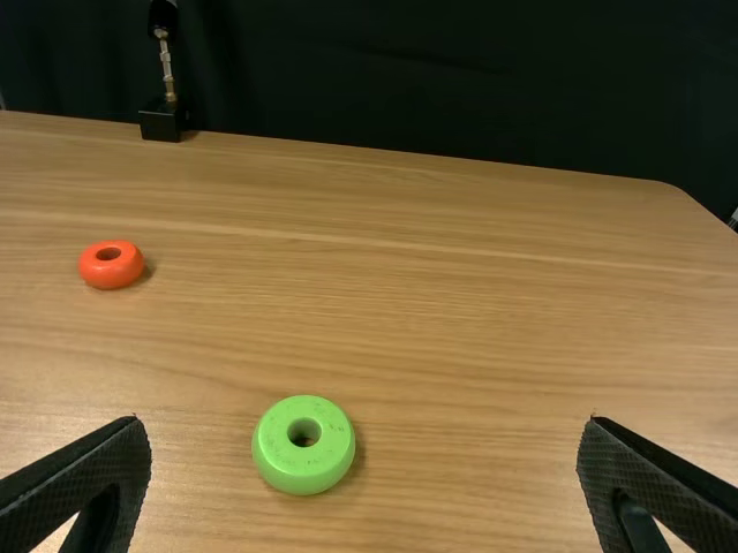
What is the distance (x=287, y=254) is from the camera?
0.39 meters

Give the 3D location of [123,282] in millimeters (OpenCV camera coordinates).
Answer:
(-174, 3, 325)

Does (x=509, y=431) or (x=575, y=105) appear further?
(x=575, y=105)

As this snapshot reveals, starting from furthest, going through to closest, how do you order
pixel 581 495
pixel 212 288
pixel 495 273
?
pixel 495 273 → pixel 212 288 → pixel 581 495

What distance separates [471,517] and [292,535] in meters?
0.09

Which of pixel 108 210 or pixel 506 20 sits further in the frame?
pixel 506 20

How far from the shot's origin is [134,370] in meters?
0.27

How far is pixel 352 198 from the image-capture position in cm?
48.2

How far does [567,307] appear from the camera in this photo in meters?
0.37

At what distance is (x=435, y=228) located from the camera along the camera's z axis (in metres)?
0.45

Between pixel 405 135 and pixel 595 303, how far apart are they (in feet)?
1.17

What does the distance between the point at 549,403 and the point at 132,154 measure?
495 millimetres

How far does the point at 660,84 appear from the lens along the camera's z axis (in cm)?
57.6

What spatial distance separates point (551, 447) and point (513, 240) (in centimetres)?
23.8

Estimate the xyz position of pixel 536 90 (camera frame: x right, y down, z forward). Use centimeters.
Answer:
(23.1, -24.9, 58.6)

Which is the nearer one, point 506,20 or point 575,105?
point 506,20

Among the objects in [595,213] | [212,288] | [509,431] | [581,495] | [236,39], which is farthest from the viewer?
[236,39]

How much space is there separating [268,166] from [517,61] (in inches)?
13.56

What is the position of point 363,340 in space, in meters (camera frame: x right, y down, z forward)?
(0.001, 0.044, 0.316)

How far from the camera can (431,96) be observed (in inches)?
23.40

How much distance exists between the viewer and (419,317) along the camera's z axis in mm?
342

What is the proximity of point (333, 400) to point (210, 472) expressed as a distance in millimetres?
79

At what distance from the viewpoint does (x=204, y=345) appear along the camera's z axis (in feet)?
0.97
